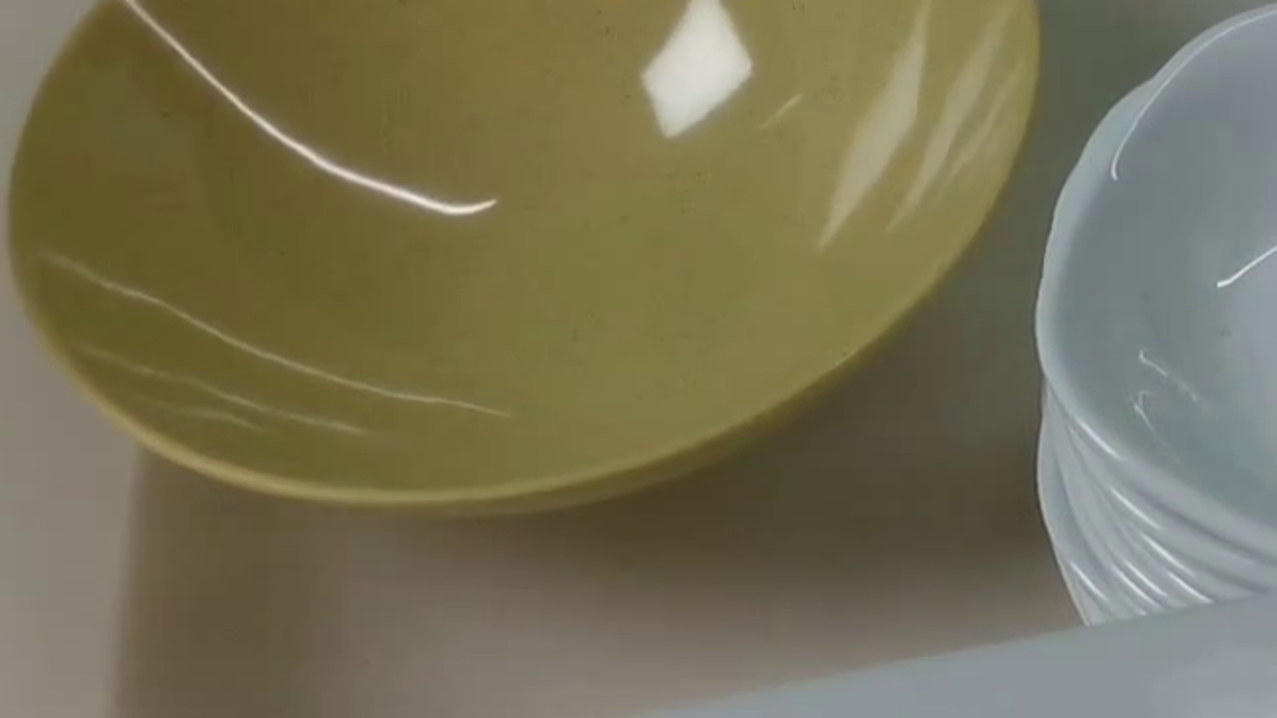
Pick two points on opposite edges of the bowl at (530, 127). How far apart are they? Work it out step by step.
Real size ≈ 21.8 cm
Opposite edges: (14, 273), (1036, 17)
Size in the image = √((1036 - 14)² + (273 - 17)²) = 1054 px
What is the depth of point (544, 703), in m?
0.39
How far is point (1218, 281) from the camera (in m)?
0.34
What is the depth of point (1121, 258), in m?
0.33
